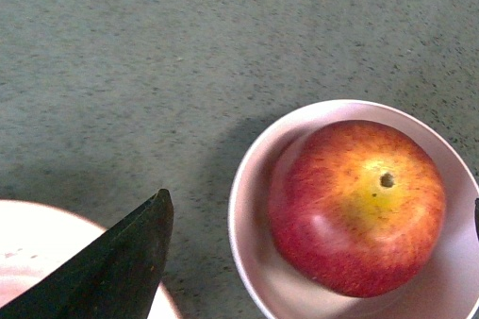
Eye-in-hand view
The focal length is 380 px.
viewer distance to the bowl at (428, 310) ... 16 cm
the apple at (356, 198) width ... 8 cm
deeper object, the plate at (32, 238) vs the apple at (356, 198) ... the plate
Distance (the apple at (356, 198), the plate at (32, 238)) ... 16 cm
